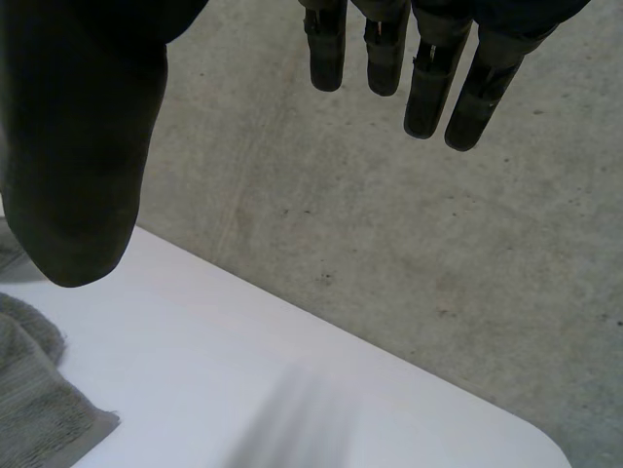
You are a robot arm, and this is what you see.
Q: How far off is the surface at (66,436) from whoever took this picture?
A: Approx. 30.9 cm.
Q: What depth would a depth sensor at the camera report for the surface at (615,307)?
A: Approx. 56.6 cm.
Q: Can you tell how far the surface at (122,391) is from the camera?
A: Approx. 38.9 cm.
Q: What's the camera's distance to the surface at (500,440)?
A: Approx. 54.6 cm.
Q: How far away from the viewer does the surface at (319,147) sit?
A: Approx. 64.7 cm.
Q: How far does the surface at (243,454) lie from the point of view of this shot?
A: Approx. 36.7 cm.
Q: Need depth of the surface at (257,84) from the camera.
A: Approx. 65.8 cm.
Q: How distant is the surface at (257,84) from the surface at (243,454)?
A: Approx. 55.1 cm.
